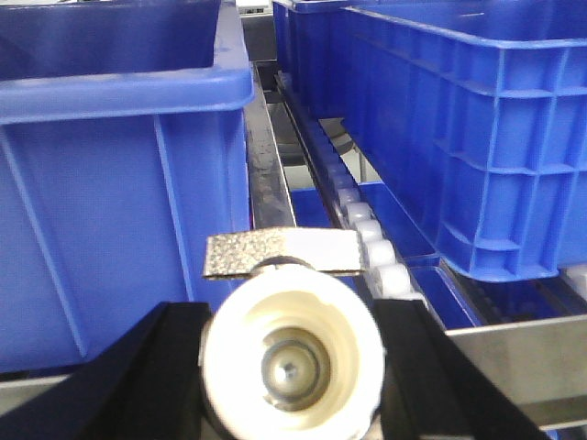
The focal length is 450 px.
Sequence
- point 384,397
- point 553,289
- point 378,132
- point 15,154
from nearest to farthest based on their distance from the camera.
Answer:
point 384,397 → point 15,154 → point 553,289 → point 378,132

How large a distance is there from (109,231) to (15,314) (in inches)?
3.15

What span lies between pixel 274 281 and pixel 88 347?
234 mm

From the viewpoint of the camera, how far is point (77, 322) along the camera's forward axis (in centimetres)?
26.7

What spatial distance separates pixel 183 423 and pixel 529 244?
308mm

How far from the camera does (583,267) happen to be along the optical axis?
1.150 ft

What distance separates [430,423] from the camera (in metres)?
0.068

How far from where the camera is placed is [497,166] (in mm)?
296

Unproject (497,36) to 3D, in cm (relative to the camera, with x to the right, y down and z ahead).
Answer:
(31.3, -23.7, 66.0)

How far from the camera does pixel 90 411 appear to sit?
6.6 centimetres

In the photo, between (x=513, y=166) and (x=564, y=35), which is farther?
(x=564, y=35)

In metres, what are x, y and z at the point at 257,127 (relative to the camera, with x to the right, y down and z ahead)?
(-0.028, -0.082, 0.517)

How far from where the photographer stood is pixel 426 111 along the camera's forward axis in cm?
37.0

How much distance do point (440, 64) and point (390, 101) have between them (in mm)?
118

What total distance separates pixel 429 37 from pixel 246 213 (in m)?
0.208

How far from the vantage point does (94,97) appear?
0.203 metres

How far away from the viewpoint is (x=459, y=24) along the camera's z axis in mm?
641

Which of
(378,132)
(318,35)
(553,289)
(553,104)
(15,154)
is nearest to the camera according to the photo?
(15,154)

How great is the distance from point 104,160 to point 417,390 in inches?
7.53

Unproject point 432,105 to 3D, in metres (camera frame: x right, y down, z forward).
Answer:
(0.119, -0.074, 0.358)

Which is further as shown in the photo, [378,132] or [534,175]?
[378,132]

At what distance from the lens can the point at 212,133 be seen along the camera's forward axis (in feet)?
0.731

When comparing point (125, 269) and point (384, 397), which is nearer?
point (384, 397)
